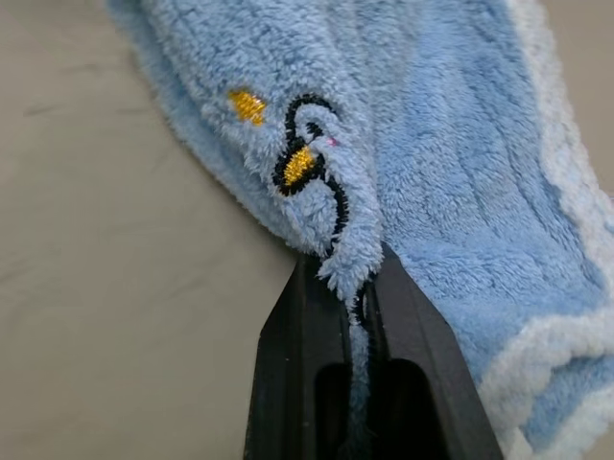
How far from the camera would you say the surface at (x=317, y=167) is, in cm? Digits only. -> 7.7
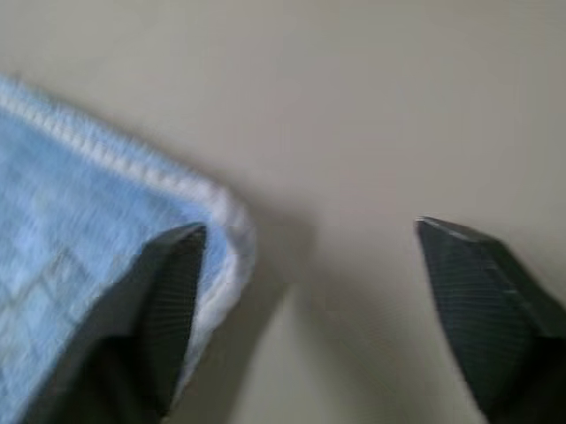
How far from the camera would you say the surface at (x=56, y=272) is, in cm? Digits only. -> 13.4
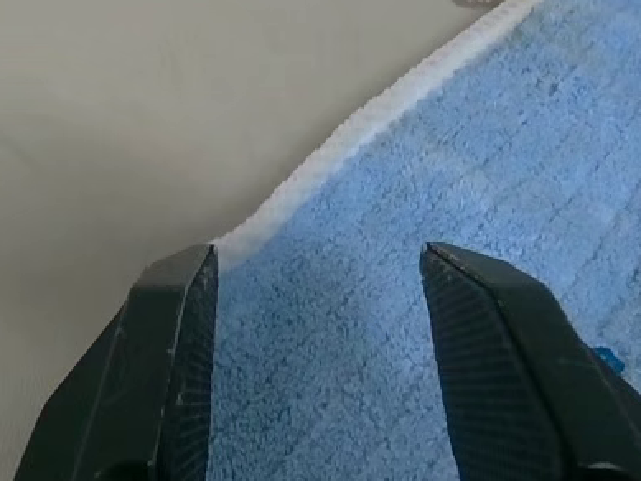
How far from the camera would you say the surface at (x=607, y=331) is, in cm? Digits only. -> 15.2
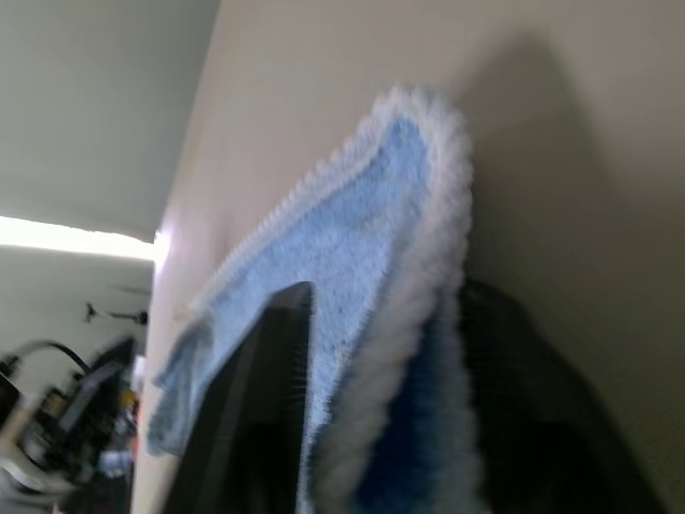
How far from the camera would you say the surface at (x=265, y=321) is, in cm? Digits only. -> 7.6
